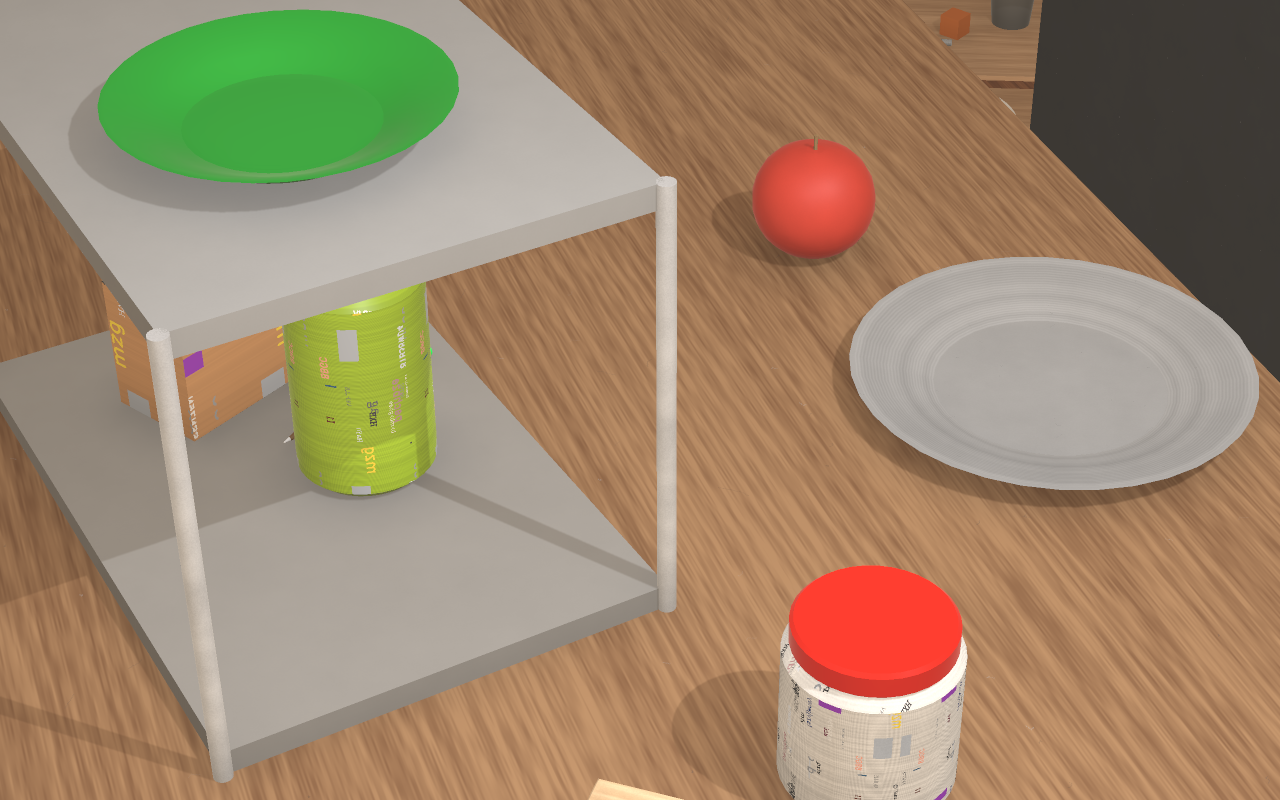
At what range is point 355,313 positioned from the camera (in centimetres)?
128.5

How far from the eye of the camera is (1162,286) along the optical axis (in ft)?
5.001

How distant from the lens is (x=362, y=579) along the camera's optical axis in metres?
1.305

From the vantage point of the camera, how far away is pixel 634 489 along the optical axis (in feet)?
4.563

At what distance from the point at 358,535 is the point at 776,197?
38.0 centimetres

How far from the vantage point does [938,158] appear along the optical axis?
66.60 inches

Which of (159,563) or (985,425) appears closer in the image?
(159,563)

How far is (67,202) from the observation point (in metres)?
1.142

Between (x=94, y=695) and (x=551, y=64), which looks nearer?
(x=94, y=695)

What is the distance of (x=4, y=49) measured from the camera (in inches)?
49.89

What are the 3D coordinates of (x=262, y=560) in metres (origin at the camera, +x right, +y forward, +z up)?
(-0.204, 1.319, -0.087)

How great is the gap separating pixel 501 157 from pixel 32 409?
40.9 cm

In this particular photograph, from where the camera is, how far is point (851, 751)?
3.734 feet

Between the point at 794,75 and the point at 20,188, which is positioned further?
the point at 794,75

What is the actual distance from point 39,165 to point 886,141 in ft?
2.346

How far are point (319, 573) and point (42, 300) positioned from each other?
14.10 inches

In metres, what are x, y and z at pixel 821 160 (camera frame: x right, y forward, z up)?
(0.115, 1.548, 0.152)

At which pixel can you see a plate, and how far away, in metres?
(1054, 373), 1.474 metres
